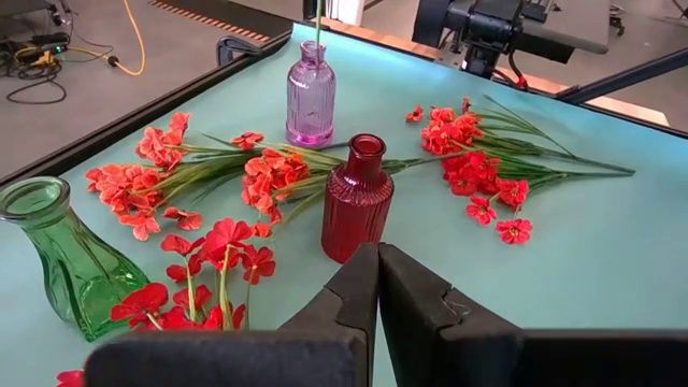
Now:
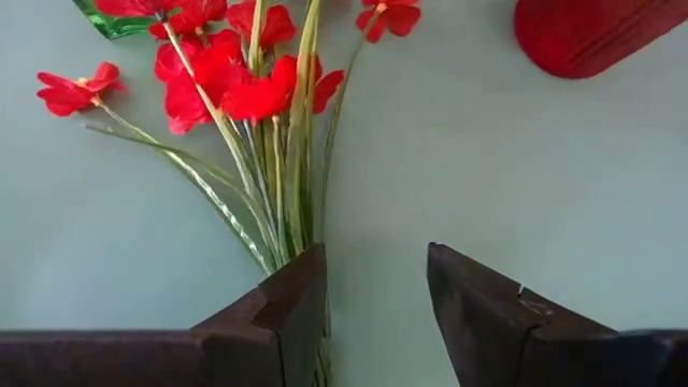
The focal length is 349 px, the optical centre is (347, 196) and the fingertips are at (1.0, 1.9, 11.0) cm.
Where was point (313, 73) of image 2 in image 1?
[229, 310]
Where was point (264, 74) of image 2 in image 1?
[201, 321]
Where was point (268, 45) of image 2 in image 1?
[198, 307]
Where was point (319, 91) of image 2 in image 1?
[235, 318]
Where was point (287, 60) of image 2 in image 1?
[216, 309]
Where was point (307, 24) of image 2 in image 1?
[221, 289]
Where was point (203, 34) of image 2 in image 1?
[158, 315]
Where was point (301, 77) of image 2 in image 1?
[225, 314]
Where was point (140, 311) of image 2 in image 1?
out of view
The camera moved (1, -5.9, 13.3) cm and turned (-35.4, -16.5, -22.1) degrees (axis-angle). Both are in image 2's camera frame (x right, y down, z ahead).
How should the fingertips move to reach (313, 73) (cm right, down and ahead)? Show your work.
In image 1: (229, 310)
Lens distortion: small
Corrected for the turn = (229, 310) rotated by (35.4, 16.5, 22.1) degrees = (342, 58)
Disparity in x = 342 - 313 = 29 px
Pixels from centre = 342 - 347 = -5 px
Depth = (focal length * move right - pixels from centre * move ahead) / disparity = (349 * 1 - (-5) * 13.3) / 29 = (349 - (-66.5)) / 29 = 415.5 / 29 = 14.3 cm
Right of the camera = (x - centre x) * depth / focal length = (313 - 347) * 14.3 / 349 = -1.4 cm
Down from the camera = (y - centre y) * depth / focal length = (73 - 196) * 14.3 / 349 = -5.0 cm
Offset = (right, down, depth) - fingertips = (-1.4, -5.0, 14.3) - (1.0, 1.9, 11.0) = (-2.4, -6.9, 3.3) cm
If I closed now, would that point be between the fingertips? no
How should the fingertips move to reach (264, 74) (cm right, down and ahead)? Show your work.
In image 1: (201, 321)
Lens distortion: small
Corrected for the turn = (201, 321) rotated by (35.4, 16.5, 22.1) degrees = (316, 59)
Disparity in x = 316 - 264 = 52 px
Pixels from centre = 316 - 347 = -31 px
Depth = (focal length * move right - pixels from centre * move ahead) / disparity = (349 * 1 - (-31) * 13.3) / 52 = (349 - (-412.3)) / 52 = 761.3 / 52 = 14.6 cm
Right of the camera = (x - centre x) * depth / focal length = (264 - 347) * 14.6 / 349 = -3.5 cm
Down from the camera = (y - centre y) * depth / focal length = (74 - 196) * 14.6 / 349 = -5.1 cm
Offset = (right, down, depth) - fingertips = (-3.5, -5.1, 14.6) - (1.0, 1.9, 11.0) = (-4.5, -7.0, 3.6) cm
If I closed now, would that point be between the fingertips? no
